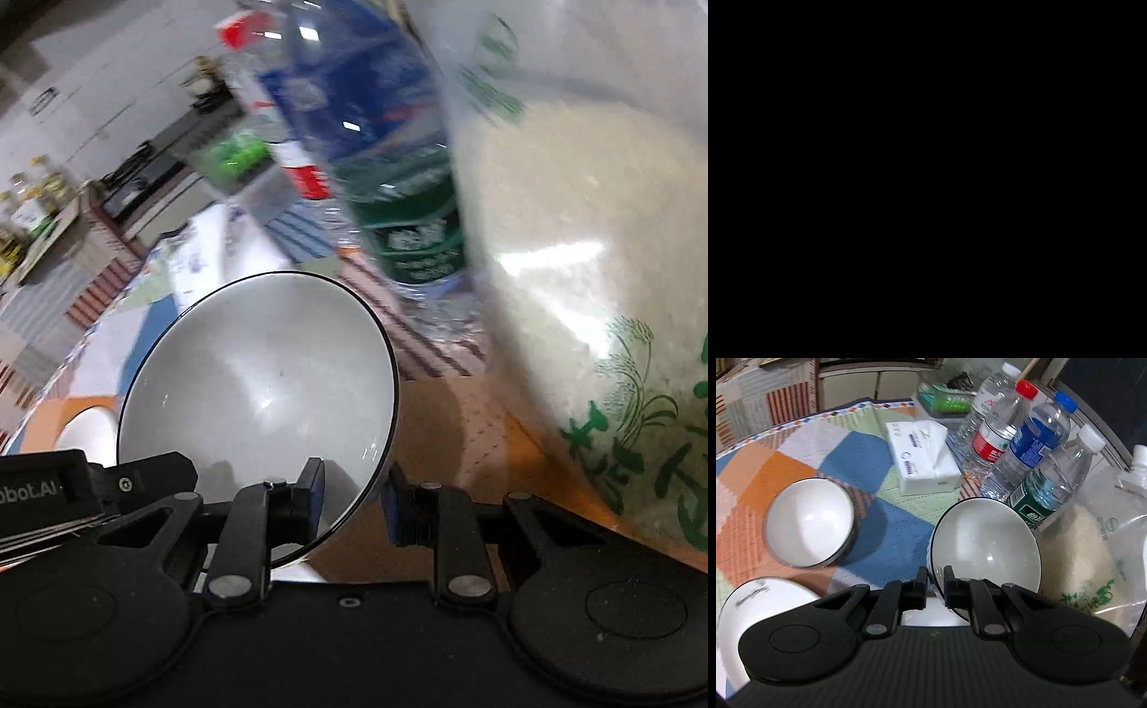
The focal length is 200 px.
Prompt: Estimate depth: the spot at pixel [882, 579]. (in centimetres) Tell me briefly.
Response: 25.1 centimetres, roughly.

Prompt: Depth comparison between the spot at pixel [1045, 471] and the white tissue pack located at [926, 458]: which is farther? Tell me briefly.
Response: Probably the white tissue pack located at [926, 458].

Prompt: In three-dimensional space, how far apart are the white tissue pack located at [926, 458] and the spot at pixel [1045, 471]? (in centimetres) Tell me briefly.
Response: About 16.9 centimetres apart.

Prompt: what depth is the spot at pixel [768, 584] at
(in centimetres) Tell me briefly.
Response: Looks like 16.4 centimetres.

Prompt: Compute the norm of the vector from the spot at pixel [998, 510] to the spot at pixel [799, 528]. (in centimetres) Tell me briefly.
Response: Roughly 25.5 centimetres in a straight line.

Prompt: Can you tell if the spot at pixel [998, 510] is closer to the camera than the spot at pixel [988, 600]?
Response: no

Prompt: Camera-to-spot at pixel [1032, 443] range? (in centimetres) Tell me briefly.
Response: It's about 21.8 centimetres away.

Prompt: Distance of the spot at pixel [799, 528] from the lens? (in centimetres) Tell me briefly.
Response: Roughly 23.3 centimetres.

